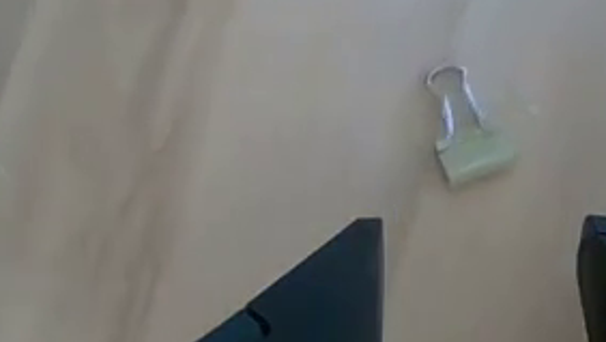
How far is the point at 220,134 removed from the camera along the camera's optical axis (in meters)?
0.150

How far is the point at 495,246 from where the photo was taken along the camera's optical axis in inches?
5.48

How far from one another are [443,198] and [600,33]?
0.164ft

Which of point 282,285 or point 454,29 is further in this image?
point 454,29

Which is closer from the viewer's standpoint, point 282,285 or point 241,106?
point 282,285

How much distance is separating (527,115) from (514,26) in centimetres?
2.0

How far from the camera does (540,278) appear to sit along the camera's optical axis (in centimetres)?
13.7

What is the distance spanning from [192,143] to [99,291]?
0.111ft

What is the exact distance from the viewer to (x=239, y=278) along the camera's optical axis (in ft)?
0.475

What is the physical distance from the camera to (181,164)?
0.150 meters

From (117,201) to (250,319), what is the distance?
83mm

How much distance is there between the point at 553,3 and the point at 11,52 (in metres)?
0.116

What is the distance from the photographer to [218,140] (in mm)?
149

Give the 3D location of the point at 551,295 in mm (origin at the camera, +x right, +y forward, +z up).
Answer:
(50, 136, -25)

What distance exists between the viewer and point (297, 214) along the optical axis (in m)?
0.145

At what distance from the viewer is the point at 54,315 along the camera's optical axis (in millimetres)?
148

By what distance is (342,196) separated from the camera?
0.144 m

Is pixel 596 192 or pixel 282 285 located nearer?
pixel 282 285

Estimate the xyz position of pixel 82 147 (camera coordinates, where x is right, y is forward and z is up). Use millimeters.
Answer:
(-44, 153, 5)

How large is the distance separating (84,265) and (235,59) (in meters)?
0.051

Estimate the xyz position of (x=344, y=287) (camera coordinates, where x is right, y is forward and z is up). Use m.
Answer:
(0.005, 0.081, -0.013)
